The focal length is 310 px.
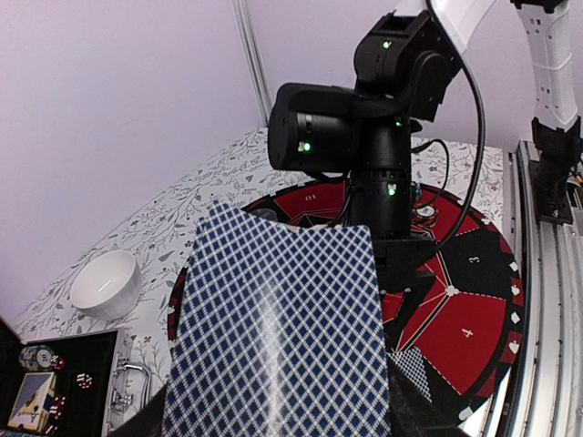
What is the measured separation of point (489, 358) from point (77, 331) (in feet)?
1.82

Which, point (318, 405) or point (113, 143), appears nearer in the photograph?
point (318, 405)

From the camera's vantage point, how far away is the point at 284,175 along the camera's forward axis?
647 mm

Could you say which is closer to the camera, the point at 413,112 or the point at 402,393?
the point at 402,393

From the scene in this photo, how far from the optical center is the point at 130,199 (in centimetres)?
64.3

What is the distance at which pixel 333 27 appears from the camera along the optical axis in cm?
68.0

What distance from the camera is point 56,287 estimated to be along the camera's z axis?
0.49 m

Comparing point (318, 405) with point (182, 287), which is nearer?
point (318, 405)

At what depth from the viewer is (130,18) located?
52.8 cm

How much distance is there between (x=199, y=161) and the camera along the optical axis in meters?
0.79

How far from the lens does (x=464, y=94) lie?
0.61m

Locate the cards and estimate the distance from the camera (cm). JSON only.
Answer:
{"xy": [273, 346], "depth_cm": 7.7}

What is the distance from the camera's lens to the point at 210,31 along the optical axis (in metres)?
0.72

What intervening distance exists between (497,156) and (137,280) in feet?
2.32

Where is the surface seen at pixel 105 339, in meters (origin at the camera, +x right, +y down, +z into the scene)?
(-0.239, 0.162, 0.334)

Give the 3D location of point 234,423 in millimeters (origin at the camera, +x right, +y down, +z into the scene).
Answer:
(-13, 50, 61)

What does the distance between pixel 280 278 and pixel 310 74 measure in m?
0.82

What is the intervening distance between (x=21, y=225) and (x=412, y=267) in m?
0.64
